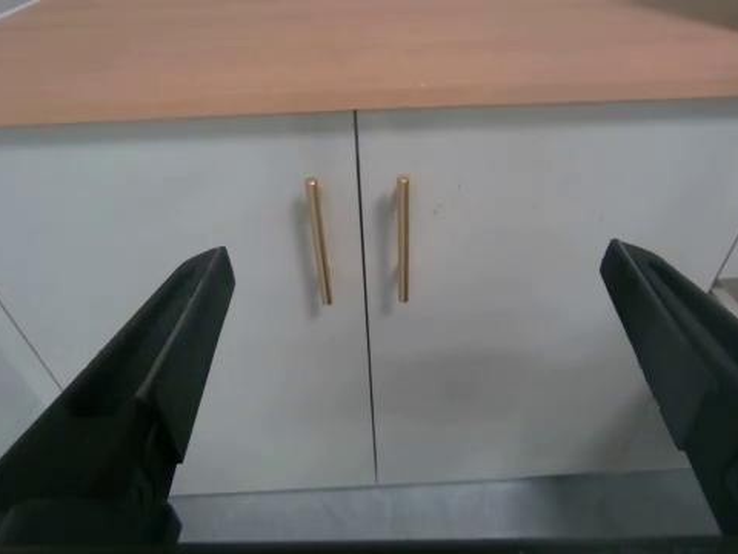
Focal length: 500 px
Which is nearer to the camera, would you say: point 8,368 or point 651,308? point 651,308
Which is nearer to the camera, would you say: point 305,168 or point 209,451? point 305,168
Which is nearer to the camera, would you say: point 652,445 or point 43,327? point 43,327
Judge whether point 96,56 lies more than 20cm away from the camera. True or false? True.
